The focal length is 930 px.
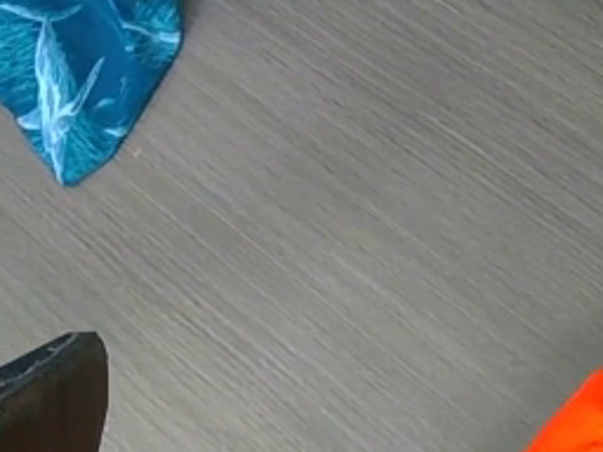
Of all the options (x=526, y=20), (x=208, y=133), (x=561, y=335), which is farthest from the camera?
(x=208, y=133)

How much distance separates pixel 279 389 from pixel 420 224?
106 mm

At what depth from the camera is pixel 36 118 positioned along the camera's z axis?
1.697 ft

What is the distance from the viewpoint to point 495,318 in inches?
16.80

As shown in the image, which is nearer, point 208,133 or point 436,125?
point 436,125

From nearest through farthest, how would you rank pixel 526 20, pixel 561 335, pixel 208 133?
pixel 561 335, pixel 526 20, pixel 208 133

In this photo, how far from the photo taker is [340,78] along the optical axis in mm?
477

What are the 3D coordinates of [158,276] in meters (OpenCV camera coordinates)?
(-0.072, 0.026, 0.483)

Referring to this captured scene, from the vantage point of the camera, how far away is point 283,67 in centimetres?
48.8

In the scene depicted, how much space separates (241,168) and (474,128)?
0.398 feet

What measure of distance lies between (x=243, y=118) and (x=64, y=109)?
0.100 m

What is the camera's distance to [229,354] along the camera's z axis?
46.2 cm

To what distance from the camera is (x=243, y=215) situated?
1.562 feet

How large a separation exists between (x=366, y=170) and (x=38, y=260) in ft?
0.603

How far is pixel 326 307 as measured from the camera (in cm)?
45.2

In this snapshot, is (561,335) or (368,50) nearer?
(561,335)

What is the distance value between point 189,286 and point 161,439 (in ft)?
0.254

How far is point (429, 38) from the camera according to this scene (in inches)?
18.37

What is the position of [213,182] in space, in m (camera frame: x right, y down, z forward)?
(-0.045, -0.022, 0.485)

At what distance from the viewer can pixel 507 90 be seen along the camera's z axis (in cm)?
44.9

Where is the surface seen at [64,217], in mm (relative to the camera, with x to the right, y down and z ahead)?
(-126, -4, 507)

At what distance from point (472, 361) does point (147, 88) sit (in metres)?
0.226
